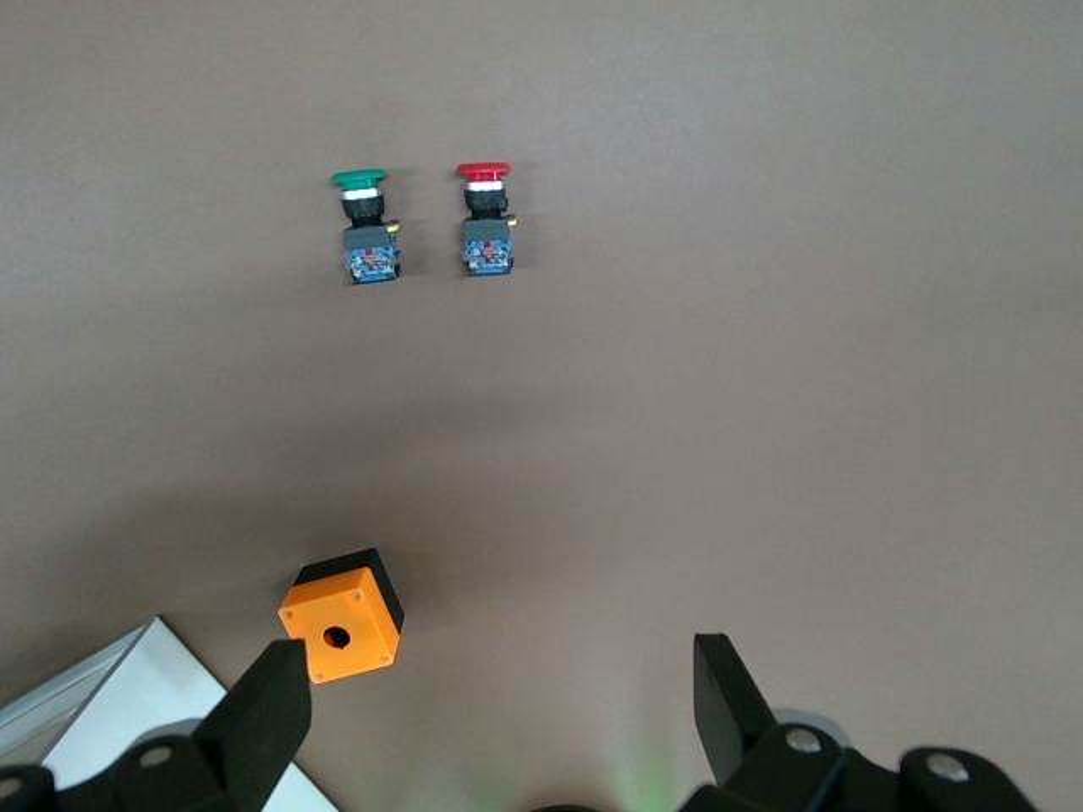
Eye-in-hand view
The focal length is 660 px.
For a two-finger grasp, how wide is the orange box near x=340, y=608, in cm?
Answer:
9.4 cm or so.
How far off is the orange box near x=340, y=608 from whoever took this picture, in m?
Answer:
Depth: 0.526 m.
